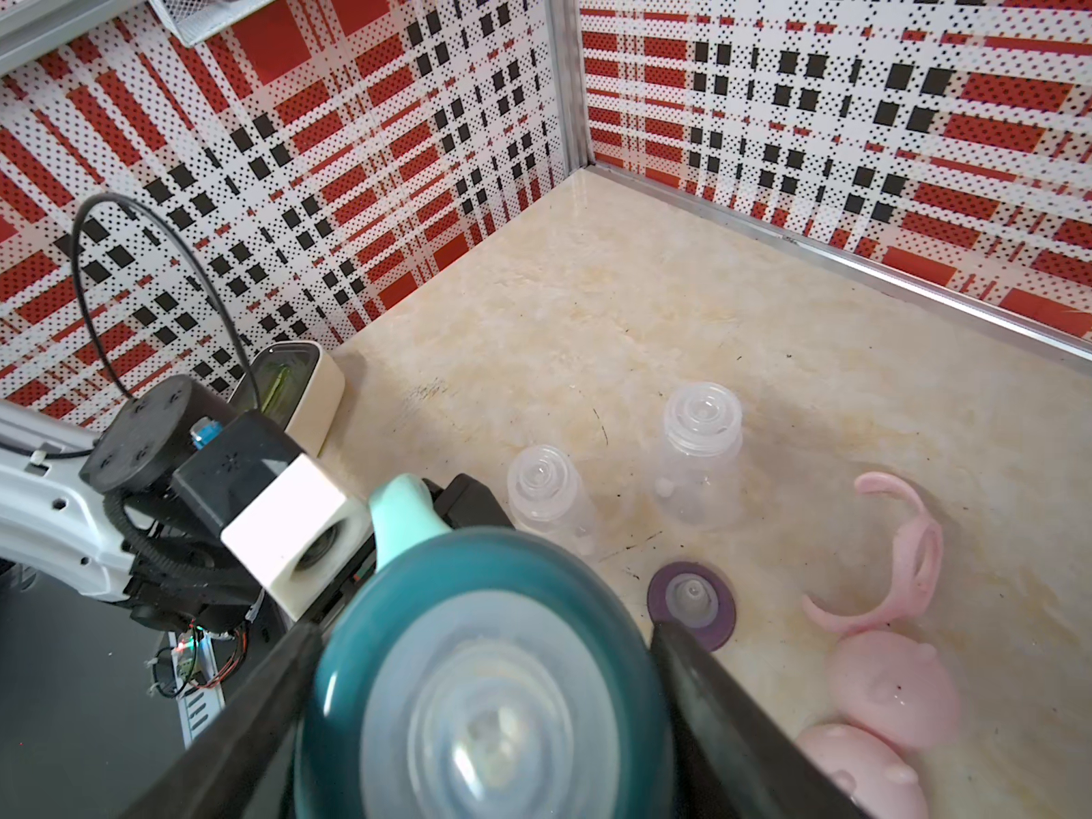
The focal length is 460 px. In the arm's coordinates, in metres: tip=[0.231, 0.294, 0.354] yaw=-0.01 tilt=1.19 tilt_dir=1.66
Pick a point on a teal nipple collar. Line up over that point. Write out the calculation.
Teal nipple collar: at (362, 637)
Going straight down, the gripper lands at: (484, 664)
Offset right in the picture: about -0.015 m
Offset up in the picture: about -0.002 m
Picture right, in the arm's axes = (cos(yaw), sin(yaw)) = (cos(-0.01), sin(-0.01)) = (1.000, -0.010)
Picture up, in the arm's axes = (-sin(yaw), cos(yaw)) = (0.010, 1.000)
Move = offset right * picture right + offset up * picture up = -0.015 * (1.000, -0.010) + (-0.002) * (0.010, 1.000) = (-0.015, -0.002) m
Goal = tip + move = (0.231, 0.294) + (-0.015, -0.002) = (0.216, 0.292) m
Length of the move = sqrt((-0.015)^2 + (-0.002)^2) = 0.015 m
Lined up already (within 0.02 m)? 0.015 < 0.02, so yes
